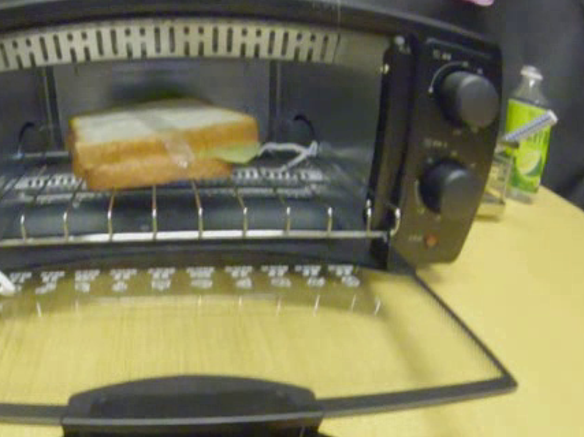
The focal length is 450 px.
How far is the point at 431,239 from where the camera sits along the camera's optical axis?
0.268 m

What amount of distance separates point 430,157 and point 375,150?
3.0cm

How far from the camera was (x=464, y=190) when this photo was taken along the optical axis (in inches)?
9.36

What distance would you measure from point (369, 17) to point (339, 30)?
1.8cm

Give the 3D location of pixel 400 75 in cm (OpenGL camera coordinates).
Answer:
(5.8, 8.3, -21.0)

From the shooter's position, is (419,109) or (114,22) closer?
(114,22)

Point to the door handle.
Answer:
(192, 414)

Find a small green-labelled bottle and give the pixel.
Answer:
(524, 134)

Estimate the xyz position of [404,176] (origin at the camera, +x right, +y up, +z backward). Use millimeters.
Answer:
(61, 28, -238)

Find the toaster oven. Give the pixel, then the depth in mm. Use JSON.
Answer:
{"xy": [203, 4], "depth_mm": 171}

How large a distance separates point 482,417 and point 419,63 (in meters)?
0.198

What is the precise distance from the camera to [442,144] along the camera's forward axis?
0.231 m

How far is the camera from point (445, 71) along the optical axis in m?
0.210

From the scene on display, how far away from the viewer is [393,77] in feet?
0.690

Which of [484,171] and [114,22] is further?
[484,171]

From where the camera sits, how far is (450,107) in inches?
8.42

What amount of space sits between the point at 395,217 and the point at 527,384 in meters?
0.137

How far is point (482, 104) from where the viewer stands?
210 mm

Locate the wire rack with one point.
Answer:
(177, 204)

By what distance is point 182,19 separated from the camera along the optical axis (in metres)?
0.177
